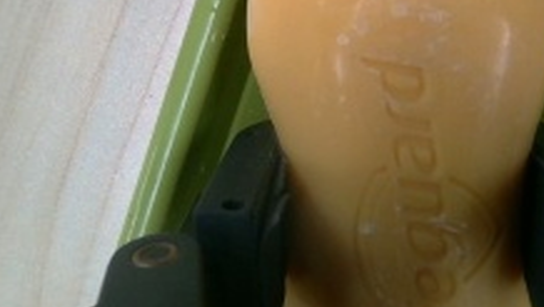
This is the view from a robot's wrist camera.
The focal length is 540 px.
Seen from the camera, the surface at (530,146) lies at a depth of eight centimetres.
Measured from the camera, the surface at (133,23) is thirteen centimetres away.
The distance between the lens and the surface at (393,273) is eight centimetres.
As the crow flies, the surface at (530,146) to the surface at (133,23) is nine centimetres.
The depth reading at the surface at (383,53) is seven centimetres.
